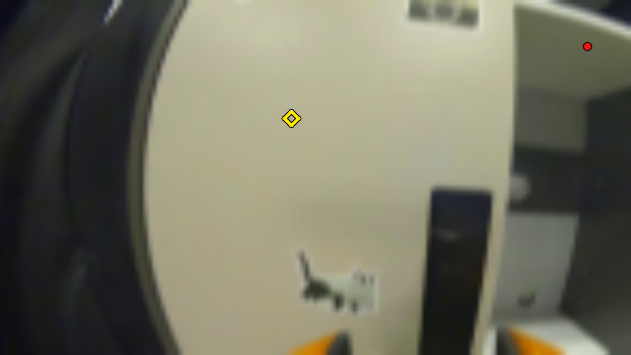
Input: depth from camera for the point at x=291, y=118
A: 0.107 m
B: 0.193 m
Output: B: 0.193 m
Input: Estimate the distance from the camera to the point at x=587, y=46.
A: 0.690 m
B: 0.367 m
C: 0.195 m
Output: C: 0.195 m
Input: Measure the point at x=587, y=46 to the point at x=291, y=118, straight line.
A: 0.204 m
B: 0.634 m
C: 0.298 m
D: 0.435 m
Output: C: 0.298 m
